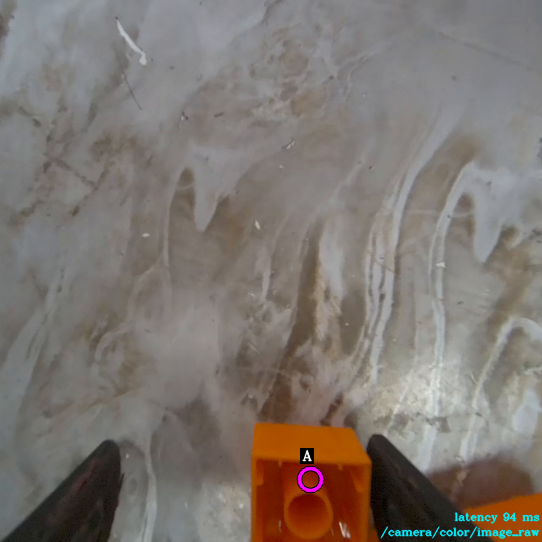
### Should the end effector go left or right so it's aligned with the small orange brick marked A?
right

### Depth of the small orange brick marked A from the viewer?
8.4 cm

